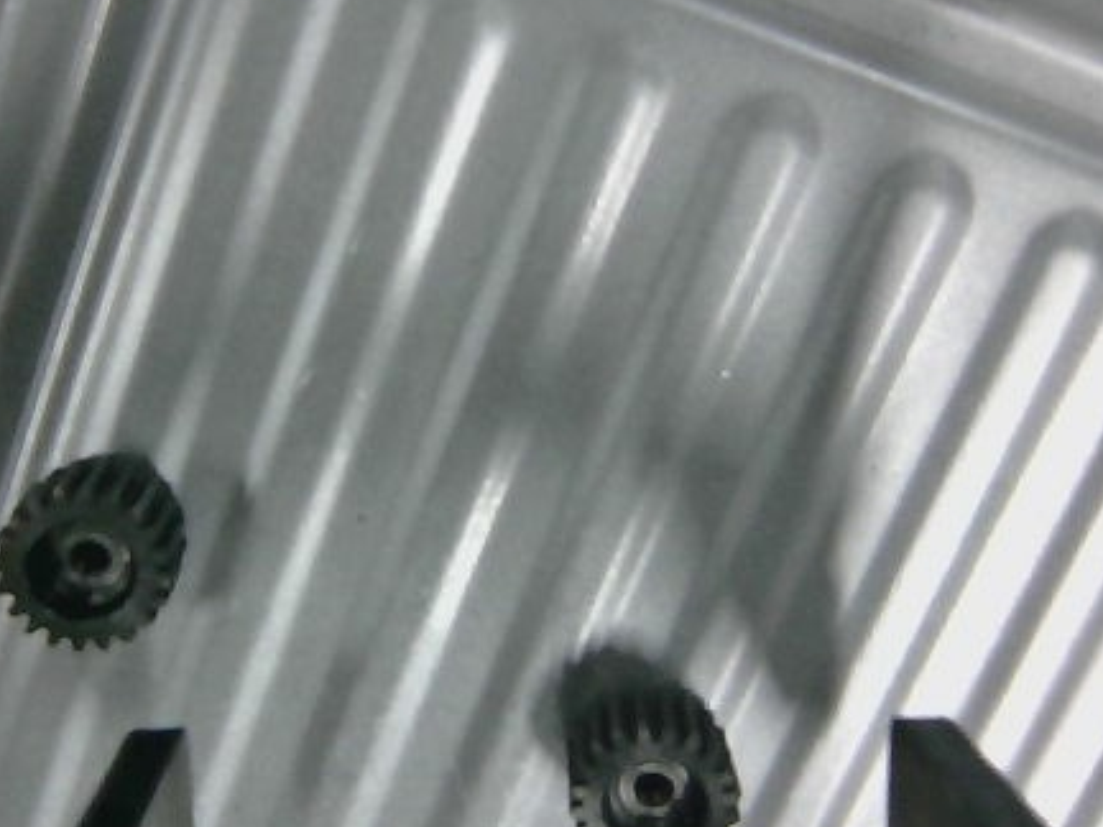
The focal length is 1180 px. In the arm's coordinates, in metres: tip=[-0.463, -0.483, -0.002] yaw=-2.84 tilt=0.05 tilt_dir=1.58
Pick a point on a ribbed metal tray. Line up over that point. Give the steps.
Ribbed metal tray: at (389, 21)
Going straight down, the gripper lands at: (534, 761)
Gap right in the picture ≈ -0.017 m
Gap up in the picture ≈ 0.097 m
Picture right, in the arm's axes = (cos(yaw), sin(yaw)) = (cos(-2.84), sin(-2.84)) = (-0.955, -0.297)
Picture up, in the arm's axes = (-sin(yaw), cos(yaw)) = (0.297, -0.955)
Move = gap right · picture right + gap up · picture up = -0.017 · (-0.955, -0.297) + 0.097 · (0.297, -0.955) = (0.045, -0.088) m
Goal = tip + move = (-0.463, -0.483) + (0.045, -0.088) = (-0.418, -0.571) m
Distance to move = √(0.045² + (-0.088)²) = 0.099 m
Lined up already (within 0.02 m)? 0.099 ≥ 0.02, so no
